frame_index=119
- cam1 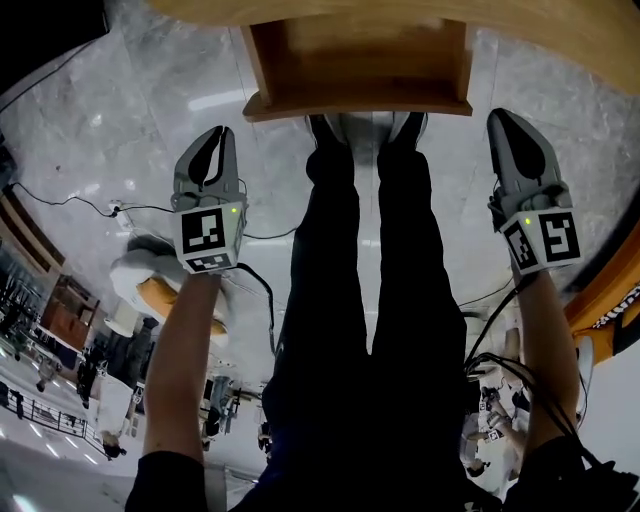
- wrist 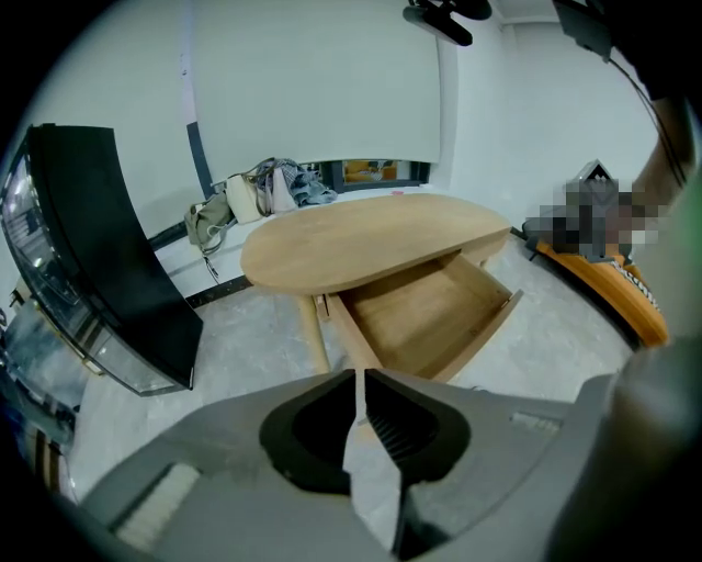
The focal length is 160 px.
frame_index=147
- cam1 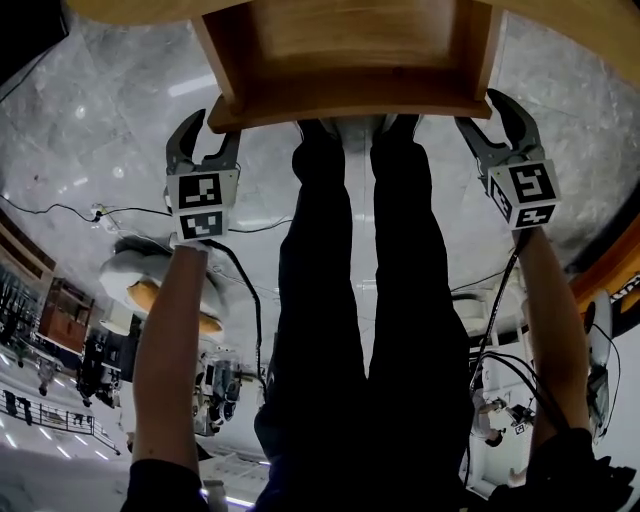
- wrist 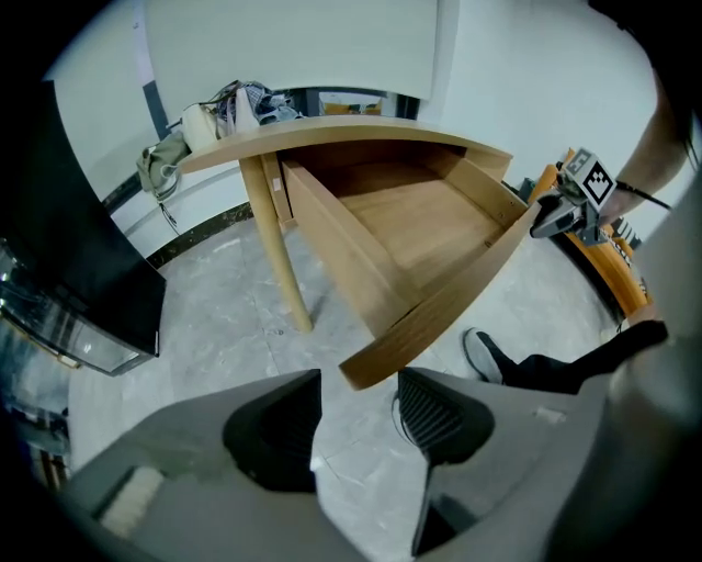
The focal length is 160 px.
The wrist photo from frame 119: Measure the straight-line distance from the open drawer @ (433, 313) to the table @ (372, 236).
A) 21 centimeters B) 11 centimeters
A) 21 centimeters

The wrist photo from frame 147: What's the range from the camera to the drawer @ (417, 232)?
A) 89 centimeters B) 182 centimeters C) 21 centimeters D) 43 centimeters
C) 21 centimeters

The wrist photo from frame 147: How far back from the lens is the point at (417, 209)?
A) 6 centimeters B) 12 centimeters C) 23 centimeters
C) 23 centimeters

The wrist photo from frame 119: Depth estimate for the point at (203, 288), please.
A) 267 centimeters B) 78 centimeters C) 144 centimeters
B) 78 centimeters

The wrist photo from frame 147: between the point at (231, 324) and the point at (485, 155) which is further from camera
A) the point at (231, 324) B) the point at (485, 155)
A) the point at (231, 324)

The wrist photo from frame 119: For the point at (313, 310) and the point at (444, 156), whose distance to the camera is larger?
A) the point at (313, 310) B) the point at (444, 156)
B) the point at (444, 156)

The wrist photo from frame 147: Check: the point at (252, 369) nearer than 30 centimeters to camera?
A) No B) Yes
A) No

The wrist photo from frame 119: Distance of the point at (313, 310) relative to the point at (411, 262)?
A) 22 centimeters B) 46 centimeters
A) 22 centimeters

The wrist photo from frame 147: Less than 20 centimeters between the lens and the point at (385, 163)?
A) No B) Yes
A) No

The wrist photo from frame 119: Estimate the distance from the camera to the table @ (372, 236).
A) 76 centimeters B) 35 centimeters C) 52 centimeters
B) 35 centimeters

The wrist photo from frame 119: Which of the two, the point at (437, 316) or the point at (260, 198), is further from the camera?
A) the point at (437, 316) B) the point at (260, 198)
B) the point at (260, 198)

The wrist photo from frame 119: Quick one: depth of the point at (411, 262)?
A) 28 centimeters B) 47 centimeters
A) 28 centimeters

